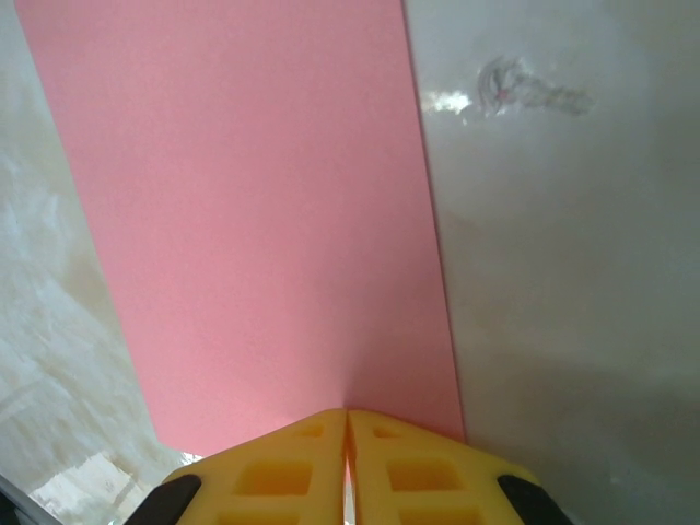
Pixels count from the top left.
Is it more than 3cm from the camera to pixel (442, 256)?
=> Yes.
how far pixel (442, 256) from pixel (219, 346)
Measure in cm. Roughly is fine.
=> 6cm.
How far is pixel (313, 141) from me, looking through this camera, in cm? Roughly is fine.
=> 7cm.
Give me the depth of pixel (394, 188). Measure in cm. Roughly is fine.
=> 7cm.
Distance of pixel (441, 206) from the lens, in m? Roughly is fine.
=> 0.06m.
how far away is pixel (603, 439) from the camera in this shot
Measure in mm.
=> 63mm.
